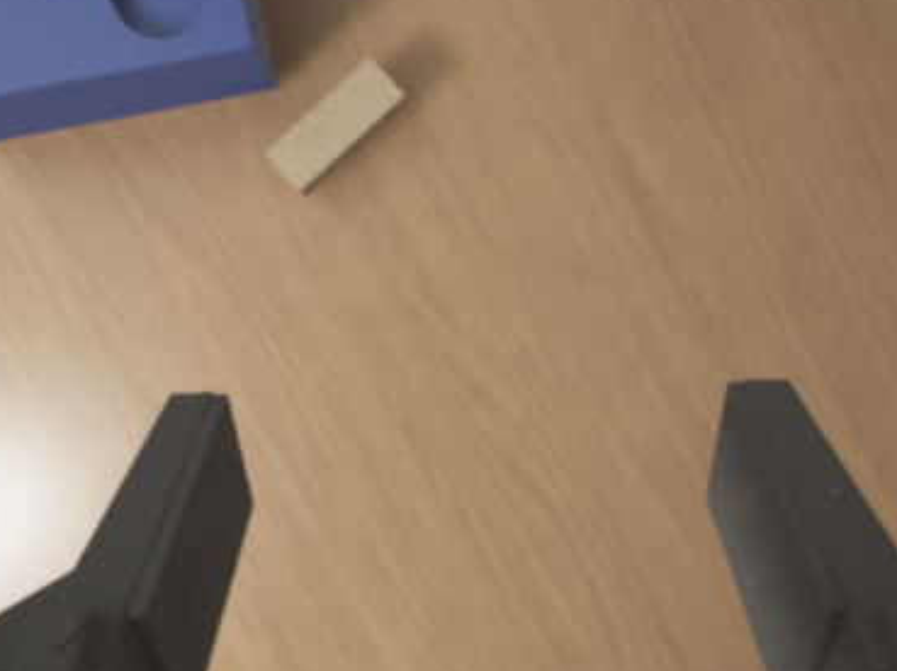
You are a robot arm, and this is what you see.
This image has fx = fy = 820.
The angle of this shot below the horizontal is 84°.
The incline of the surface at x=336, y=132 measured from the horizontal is 1°.
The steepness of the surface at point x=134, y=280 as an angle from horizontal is 0°.
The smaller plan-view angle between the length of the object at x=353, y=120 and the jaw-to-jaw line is 41°.
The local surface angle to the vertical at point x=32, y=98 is 2°.
